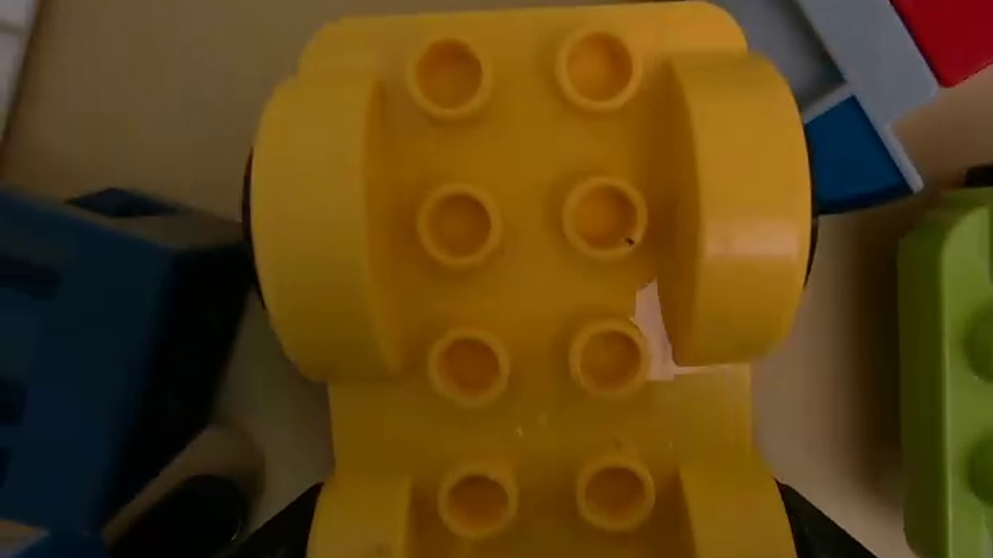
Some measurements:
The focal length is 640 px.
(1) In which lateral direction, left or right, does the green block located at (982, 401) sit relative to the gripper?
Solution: That's right.
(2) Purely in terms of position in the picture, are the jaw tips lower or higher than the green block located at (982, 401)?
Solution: The jaw tips are lower in the picture.
